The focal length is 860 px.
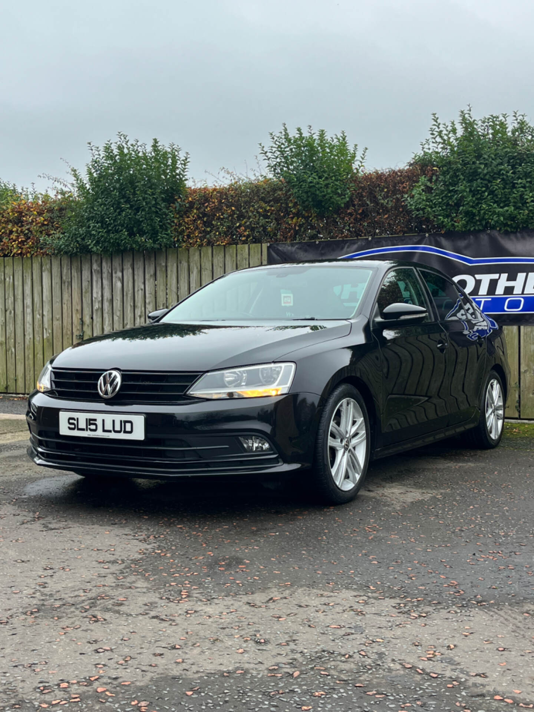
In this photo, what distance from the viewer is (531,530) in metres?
4.61

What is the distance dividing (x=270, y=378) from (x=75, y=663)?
2.22 metres

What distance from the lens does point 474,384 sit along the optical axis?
703cm

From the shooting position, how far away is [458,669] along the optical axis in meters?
2.79

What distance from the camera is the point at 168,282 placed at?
11172 mm

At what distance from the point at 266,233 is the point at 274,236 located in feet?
0.43

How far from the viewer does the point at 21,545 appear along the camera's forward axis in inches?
168

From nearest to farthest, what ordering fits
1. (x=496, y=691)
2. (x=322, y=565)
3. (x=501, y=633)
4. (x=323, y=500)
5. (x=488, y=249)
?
1. (x=496, y=691)
2. (x=501, y=633)
3. (x=322, y=565)
4. (x=323, y=500)
5. (x=488, y=249)

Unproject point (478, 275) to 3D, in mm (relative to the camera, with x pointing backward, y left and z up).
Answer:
(-9320, -2293, 872)

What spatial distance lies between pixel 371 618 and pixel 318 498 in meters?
1.81

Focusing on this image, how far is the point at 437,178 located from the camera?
31.7 ft

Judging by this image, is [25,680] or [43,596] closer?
[25,680]

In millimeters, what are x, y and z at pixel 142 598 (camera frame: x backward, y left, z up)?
(-3480, 506, -983)

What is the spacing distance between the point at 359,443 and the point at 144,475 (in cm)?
138

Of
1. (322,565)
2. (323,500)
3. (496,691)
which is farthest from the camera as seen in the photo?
(323,500)

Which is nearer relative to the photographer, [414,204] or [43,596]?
[43,596]

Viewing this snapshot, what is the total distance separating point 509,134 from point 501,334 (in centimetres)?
267

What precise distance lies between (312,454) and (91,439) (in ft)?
4.15

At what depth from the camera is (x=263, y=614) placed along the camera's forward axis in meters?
3.30

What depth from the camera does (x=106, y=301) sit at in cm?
1164

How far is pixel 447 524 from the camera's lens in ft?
15.5

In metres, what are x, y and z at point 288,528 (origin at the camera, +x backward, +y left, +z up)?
(-4.61, -0.11, -0.93)

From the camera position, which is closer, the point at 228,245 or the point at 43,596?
the point at 43,596
